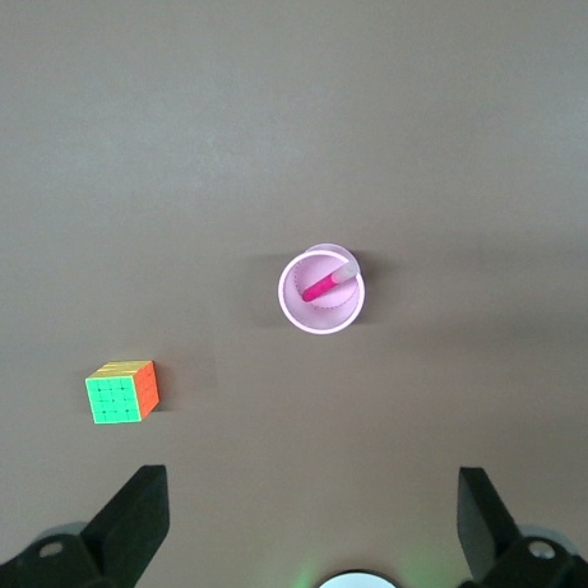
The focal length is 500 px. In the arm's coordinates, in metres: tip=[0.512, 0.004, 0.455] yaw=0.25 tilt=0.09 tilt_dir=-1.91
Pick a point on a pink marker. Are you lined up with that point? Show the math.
Pink marker: at (350, 268)
Going straight down, the gripper lands at: (351, 314)
Offset right in the picture ≈ -0.001 m
Offset up in the picture ≈ 0.050 m
Picture right, in the arm's axes = (cos(yaw), sin(yaw)) = (cos(0.25), sin(0.25)) = (0.969, 0.247)
Picture up, in the arm's axes = (-sin(yaw), cos(yaw)) = (-0.247, 0.969)
Move = offset right · picture right + offset up · picture up = -0.001 · (0.969, 0.247) + 0.050 · (-0.247, 0.969) = (-0.013, 0.048) m
Goal = tip + move = (0.512, 0.004) + (-0.013, 0.048) = (0.499, 0.052) m
Length of the move = √((-0.013)² + 0.048²) = 0.050 m
Lined up (within 0.02 m)? 0.050 ≥ 0.02, so no
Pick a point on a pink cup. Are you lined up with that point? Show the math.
Pink cup: at (333, 311)
Going straight down, the gripper lands at: (351, 314)
Offset right in the picture ≈ -0.025 m
Offset up in the picture ≈ -0.007 m
Picture right, in the arm's axes = (cos(yaw), sin(yaw)) = (cos(0.25), sin(0.25)) = (0.969, 0.247)
Picture up, in the arm's axes = (-sin(yaw), cos(yaw)) = (-0.247, 0.969)
Move = offset right · picture right + offset up · picture up = -0.025 · (0.969, 0.247) + (-0.007) · (-0.247, 0.969) = (-0.022, -0.013) m
Goal = tip + move = (0.512, 0.004) + (-0.022, -0.013) = (0.490, -0.009) m
Length of the move = √((-0.022)² + (-0.013)²) = 0.026 m
Lined up (within 0.02 m)? 0.026 ≥ 0.02, so no
